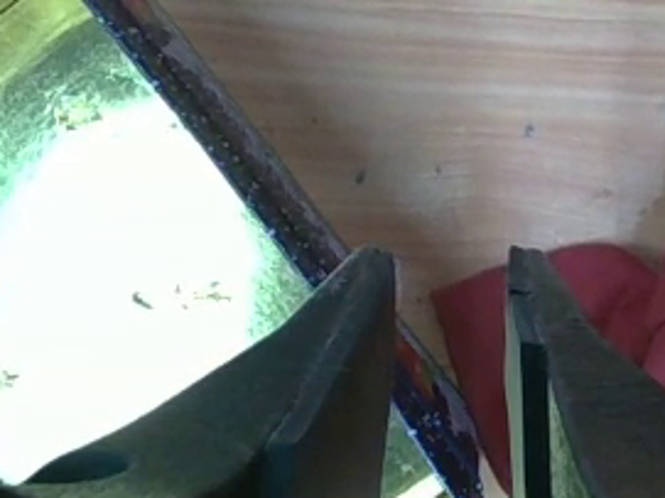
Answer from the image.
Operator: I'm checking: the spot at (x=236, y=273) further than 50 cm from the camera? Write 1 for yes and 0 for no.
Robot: 0
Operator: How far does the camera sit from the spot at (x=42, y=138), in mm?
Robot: Looks like 285 mm.
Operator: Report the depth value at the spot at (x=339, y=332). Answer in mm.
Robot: Estimated at 112 mm.
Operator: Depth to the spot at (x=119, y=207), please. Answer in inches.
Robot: It's about 11.2 in away.
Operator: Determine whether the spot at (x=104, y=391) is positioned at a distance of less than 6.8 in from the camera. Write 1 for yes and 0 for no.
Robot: 0
